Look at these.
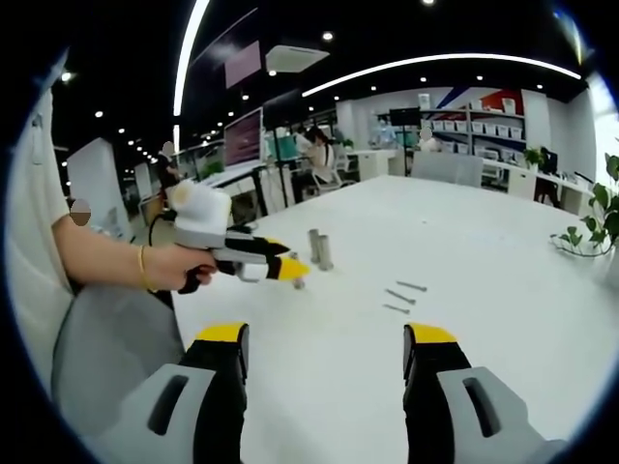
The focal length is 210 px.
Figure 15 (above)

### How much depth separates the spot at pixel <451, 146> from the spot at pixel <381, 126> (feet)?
2.7 feet

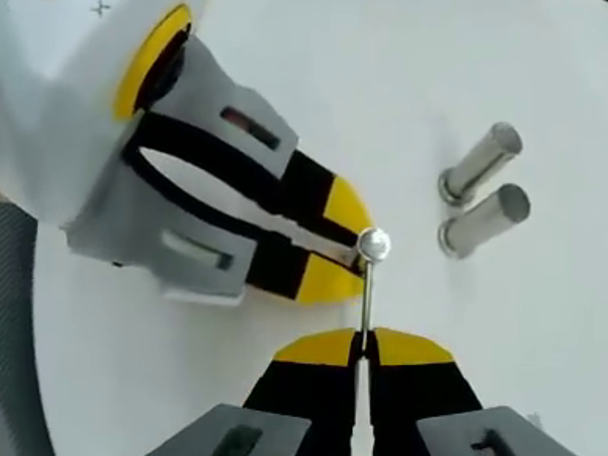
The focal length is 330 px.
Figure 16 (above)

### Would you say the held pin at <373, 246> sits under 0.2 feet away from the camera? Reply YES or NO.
NO

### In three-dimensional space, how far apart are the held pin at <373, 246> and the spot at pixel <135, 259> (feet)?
0.3 feet

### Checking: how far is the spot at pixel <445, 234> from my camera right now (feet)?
0.6 feet

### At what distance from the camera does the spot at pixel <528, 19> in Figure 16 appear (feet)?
0.9 feet

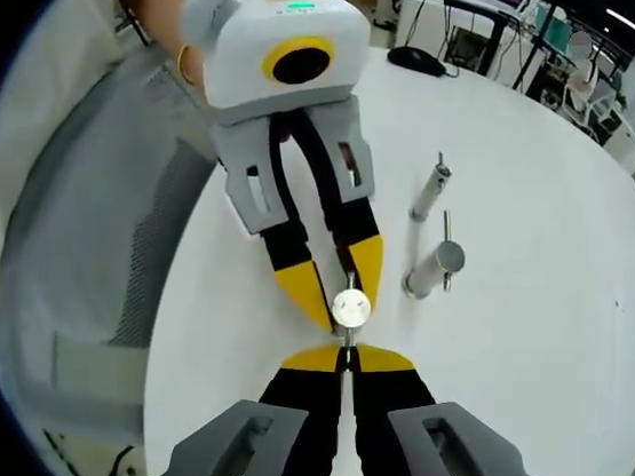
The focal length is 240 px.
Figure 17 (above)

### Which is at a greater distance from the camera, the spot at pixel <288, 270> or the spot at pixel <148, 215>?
The spot at pixel <148, 215>

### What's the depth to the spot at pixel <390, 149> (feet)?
0.8 feet

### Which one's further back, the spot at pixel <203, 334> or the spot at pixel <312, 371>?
The spot at pixel <203, 334>

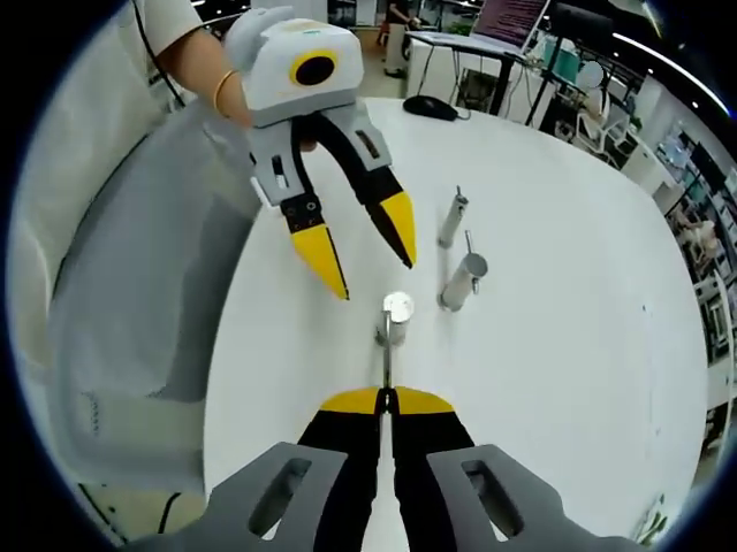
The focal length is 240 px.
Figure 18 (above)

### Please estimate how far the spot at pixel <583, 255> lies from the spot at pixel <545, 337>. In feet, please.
0.5 feet

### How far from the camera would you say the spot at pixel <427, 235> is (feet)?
0.8 feet

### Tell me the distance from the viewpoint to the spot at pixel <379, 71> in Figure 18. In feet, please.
8.8 feet

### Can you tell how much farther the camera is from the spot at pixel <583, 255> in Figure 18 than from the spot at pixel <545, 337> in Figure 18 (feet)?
0.2 feet

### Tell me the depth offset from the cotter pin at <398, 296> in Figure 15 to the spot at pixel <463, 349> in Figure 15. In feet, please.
-0.4 feet

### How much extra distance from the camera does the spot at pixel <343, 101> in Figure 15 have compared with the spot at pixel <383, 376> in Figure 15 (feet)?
16.8 feet

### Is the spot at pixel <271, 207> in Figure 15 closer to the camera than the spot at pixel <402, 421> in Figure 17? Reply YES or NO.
NO

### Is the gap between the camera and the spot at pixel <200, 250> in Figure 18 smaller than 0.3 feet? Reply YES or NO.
NO

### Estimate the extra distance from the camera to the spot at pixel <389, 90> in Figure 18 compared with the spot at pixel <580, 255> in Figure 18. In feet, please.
6.5 feet

